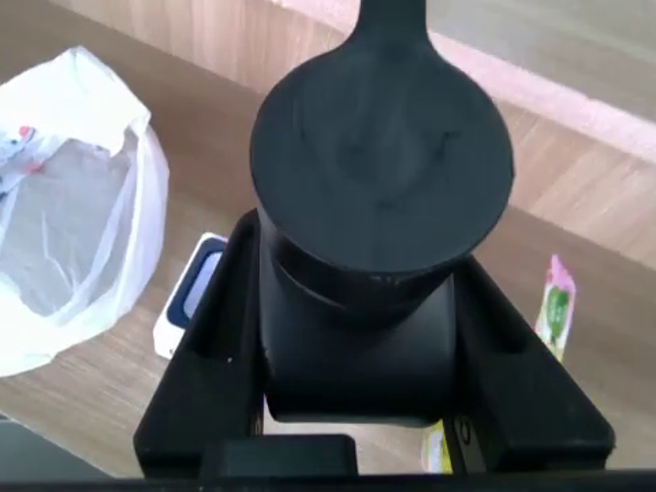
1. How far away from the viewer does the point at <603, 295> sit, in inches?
The point at <603, 295> sits about 22.1 inches away.
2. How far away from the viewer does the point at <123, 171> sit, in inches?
The point at <123, 171> sits about 19.6 inches away.
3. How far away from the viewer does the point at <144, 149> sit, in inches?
The point at <144, 149> sits about 16.0 inches away.
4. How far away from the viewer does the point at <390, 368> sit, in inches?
The point at <390, 368> sits about 3.3 inches away.
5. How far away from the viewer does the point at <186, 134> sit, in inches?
The point at <186, 134> sits about 21.3 inches away.
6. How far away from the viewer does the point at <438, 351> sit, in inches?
The point at <438, 351> sits about 3.3 inches away.
